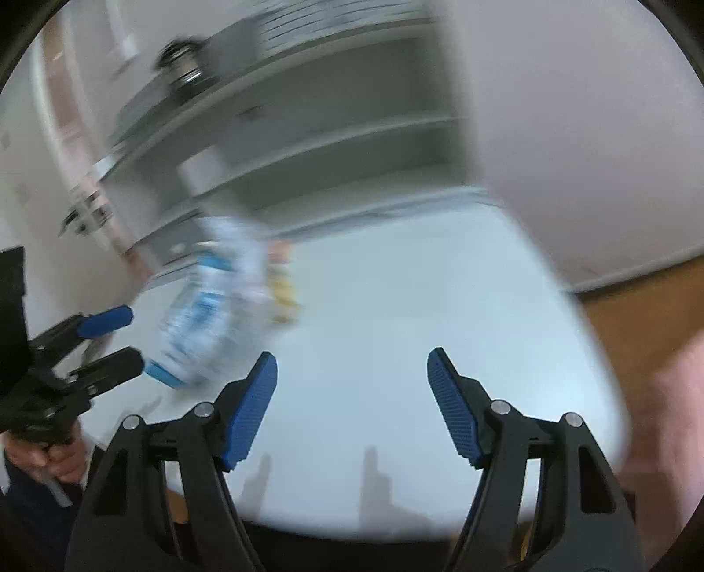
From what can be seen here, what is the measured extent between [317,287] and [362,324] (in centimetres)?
8.9

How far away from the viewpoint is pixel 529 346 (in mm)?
189

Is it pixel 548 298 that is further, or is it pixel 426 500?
pixel 548 298

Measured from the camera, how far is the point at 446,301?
255mm

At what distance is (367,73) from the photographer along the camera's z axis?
0.393 meters

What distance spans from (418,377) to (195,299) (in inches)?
8.88

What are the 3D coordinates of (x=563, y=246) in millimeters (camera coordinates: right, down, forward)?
(676, -139, 668)

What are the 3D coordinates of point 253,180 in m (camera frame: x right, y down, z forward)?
(-0.228, -0.249, 0.553)

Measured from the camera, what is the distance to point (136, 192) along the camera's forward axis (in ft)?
1.623

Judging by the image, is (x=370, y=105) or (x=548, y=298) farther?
(x=370, y=105)

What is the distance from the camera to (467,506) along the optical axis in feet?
0.401

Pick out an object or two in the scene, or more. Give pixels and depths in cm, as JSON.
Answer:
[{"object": "white tabletop", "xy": [418, 308], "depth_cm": 25.9}]

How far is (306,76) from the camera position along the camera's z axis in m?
0.399

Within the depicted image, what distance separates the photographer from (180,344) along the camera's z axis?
0.228 meters

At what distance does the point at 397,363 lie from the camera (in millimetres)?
223

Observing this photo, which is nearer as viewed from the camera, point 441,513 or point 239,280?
point 441,513

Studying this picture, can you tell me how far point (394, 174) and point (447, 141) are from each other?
0.435 feet

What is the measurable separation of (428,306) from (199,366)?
24.6 centimetres
